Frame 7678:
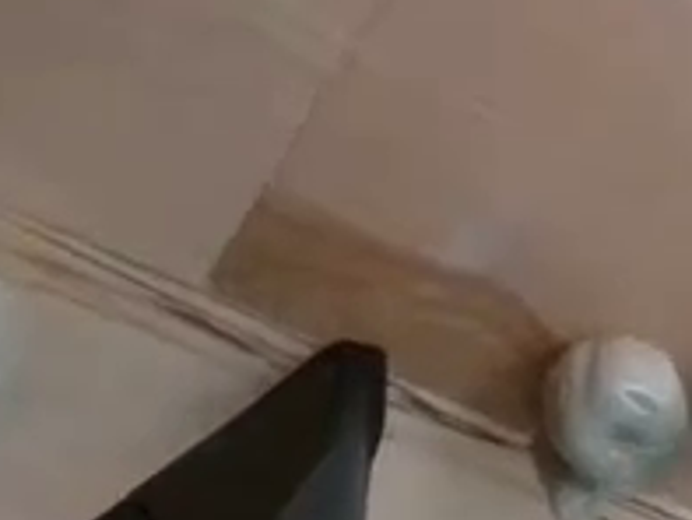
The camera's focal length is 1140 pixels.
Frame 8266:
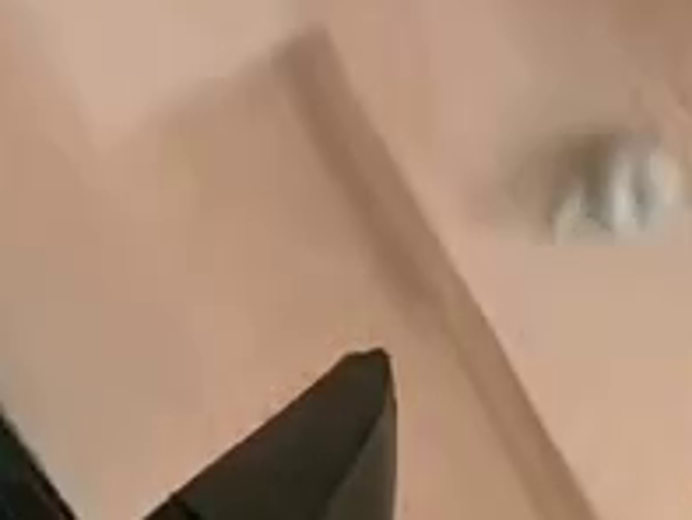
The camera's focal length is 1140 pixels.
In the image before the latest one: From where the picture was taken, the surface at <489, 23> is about 8.1 cm away.
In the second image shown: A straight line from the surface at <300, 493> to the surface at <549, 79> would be 10.0 cm long.
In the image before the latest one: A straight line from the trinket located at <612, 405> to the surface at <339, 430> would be 2.5 cm long.
